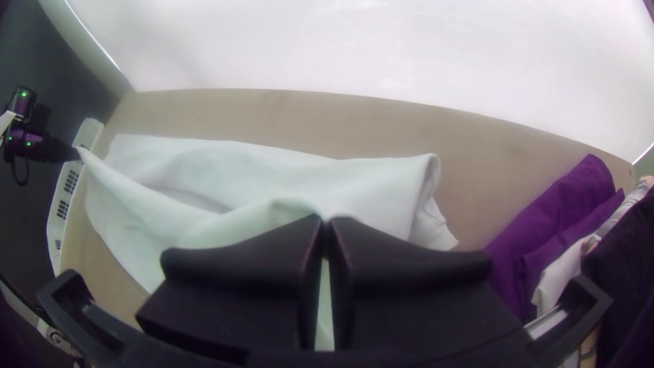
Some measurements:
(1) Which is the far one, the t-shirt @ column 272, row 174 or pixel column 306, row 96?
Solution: Pixel column 306, row 96.
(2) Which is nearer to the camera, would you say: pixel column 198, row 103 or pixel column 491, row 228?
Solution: Pixel column 491, row 228.
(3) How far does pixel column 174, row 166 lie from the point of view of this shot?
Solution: 219 mm.
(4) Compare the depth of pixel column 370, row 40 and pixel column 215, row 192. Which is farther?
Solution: Pixel column 370, row 40.
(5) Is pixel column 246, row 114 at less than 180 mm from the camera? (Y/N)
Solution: N.
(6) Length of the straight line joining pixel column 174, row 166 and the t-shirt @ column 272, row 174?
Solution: 130 mm.
